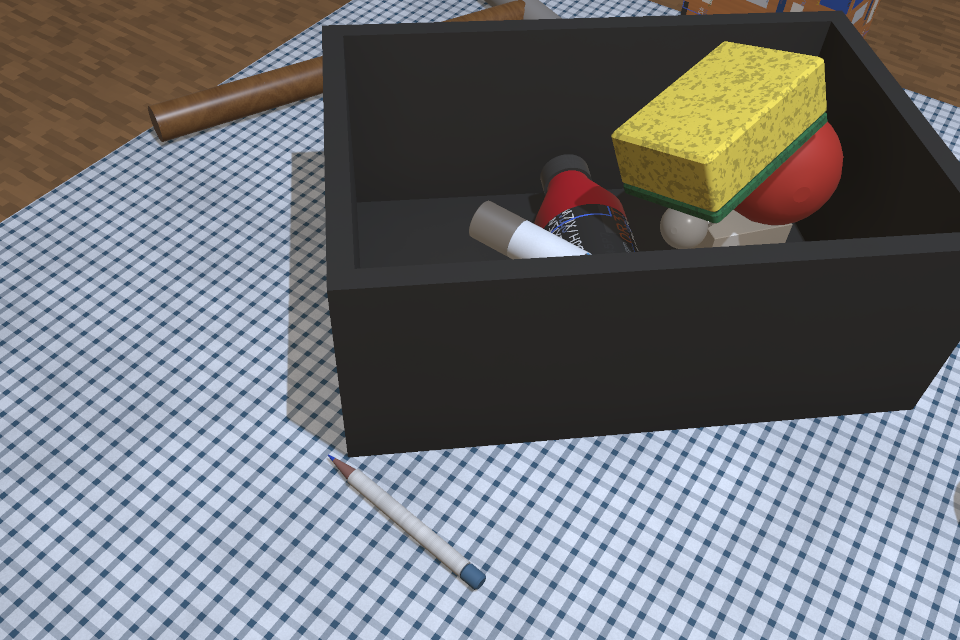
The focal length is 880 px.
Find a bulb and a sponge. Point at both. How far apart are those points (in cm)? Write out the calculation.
Bulb: pixel (683, 229), depth ≈ 46.9 cm
Sponge: pixel (721, 129), depth ≈ 40.8 cm
Difference in the image plane ≈ 4.0 cm
Depth difference = 46.9 − 40.8 = 6.1 cm
Total distance = √(difference in the image plane² + depth difference²) = √(4.0² + 6.1²) = 7.3 cm
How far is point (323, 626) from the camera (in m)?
0.38
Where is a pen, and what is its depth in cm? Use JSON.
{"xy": [412, 525], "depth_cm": 40.5}
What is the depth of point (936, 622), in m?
0.39
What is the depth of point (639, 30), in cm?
49.4
